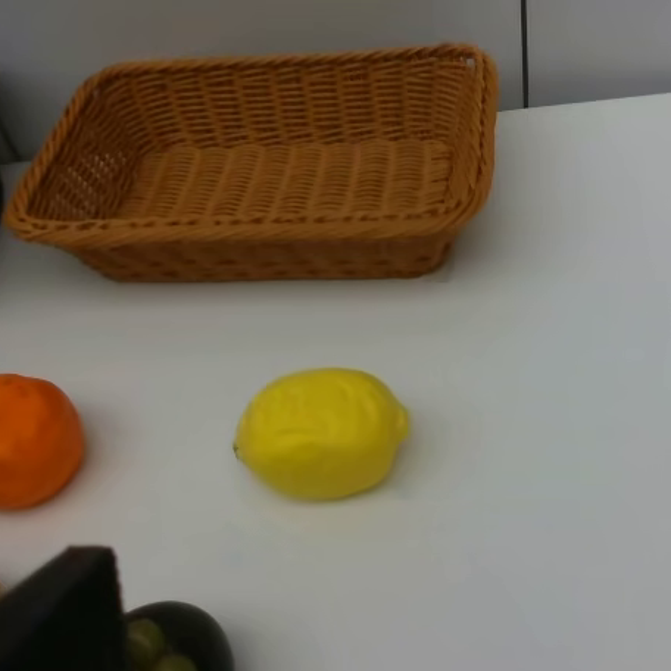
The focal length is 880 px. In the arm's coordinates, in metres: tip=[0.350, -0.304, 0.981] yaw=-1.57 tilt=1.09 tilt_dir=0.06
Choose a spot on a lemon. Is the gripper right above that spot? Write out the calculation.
Lemon: at (322, 433)
Going straight down, the gripper lands: below the image
Gap right in the image ~ -0.068 m
Gap up in the image ~ 0.190 m
Image right, in the arm's axes = (cos(yaw), sin(yaw)) = (cos(-1.57), sin(-1.57)) = (0.001, -1.000)
Image up, in the arm's axes = (-sin(yaw), cos(yaw)) = (1.000, 0.001)
Move = gap right * image right + gap up * image up = -0.068 * (0.001, -1.000) + 0.190 * (1.000, 0.001) = (0.190, 0.068) m
Goal = tip + move = (0.350, -0.304) + (0.190, 0.068) = (0.540, -0.236) m
Distance to move = sqrt(0.190**2 + 0.068**2) = 0.202 m
Lined up (within 0.02 m)? 0.202 >= 0.02, so no
